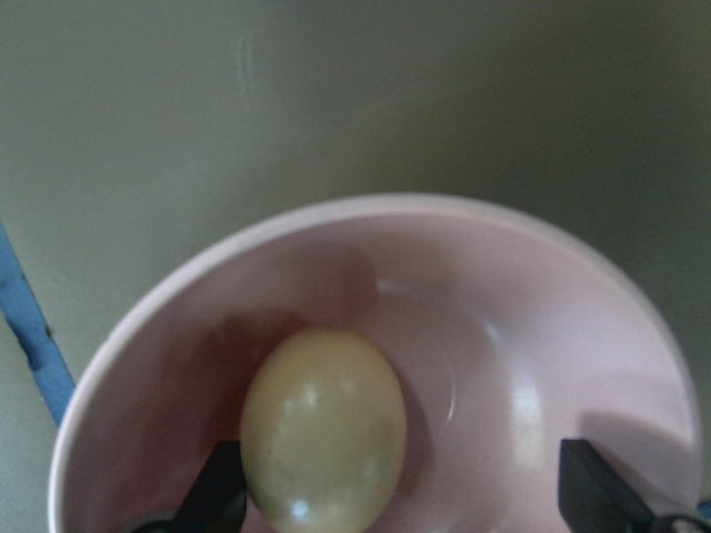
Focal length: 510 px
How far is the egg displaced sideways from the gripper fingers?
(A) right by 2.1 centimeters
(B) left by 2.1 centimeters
(B) left by 2.1 centimeters
